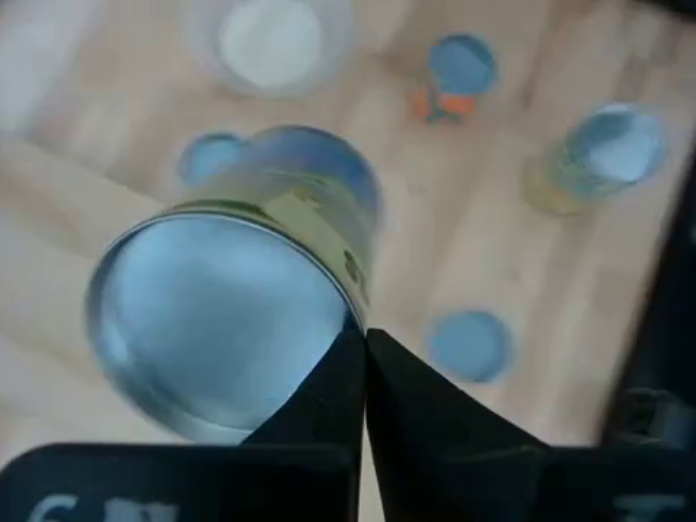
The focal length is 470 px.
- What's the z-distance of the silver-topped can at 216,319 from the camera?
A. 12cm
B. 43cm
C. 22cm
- A
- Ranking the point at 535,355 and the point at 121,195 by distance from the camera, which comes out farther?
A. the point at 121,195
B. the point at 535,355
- B
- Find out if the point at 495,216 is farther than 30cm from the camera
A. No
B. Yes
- B
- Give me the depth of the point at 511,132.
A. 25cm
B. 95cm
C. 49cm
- C
